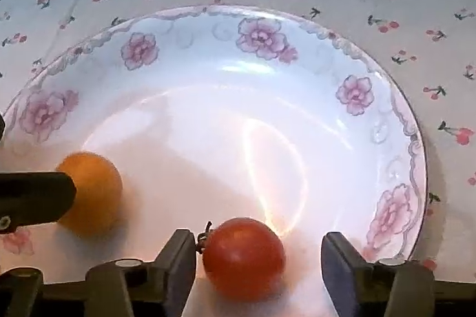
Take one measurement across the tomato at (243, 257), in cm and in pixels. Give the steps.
Physical size ≈ 3.0 cm
Opposite edges: (237, 217), (251, 303)
Apparent size = sqrt((251 - 237)^2 + (303 - 217)^2) = 87 px
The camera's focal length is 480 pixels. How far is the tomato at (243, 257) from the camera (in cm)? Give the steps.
Depth = focal length * physical size / apparent size = 480 * 3.0 / 87 = 16.6 cm
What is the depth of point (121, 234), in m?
0.186
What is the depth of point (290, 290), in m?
0.165
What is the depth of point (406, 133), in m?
0.181
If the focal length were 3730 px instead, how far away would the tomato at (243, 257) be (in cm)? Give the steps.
Depth = focal length * physical size / apparent size = 3730 * 3.0 / 87 = 128.6 cm
